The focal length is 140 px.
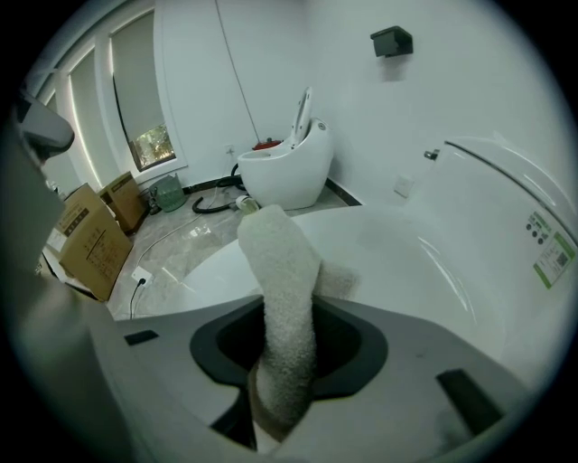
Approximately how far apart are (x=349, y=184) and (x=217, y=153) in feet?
4.589

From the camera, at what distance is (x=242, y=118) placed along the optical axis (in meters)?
1.150

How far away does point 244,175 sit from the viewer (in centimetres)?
87.2

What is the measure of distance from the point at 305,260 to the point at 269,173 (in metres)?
0.793

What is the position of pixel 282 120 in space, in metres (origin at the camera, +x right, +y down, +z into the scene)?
(-0.082, -1.114, 1.238)

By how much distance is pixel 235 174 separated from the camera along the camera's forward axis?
1.428 meters

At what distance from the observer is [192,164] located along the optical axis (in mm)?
1270

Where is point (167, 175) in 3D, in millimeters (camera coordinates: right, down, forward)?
(-1397, -563, 1185)

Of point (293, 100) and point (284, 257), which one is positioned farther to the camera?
point (293, 100)

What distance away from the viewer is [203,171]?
1.363 m

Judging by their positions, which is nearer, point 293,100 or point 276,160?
point 276,160

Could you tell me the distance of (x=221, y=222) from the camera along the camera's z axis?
3.180 ft

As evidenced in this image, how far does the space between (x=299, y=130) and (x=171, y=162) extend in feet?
4.879

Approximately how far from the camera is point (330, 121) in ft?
3.170

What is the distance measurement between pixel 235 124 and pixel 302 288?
164.2 centimetres

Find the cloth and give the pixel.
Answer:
(281, 289)

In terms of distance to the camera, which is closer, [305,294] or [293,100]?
[305,294]

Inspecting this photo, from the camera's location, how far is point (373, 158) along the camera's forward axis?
2.313 feet

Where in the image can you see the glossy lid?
(416, 263)
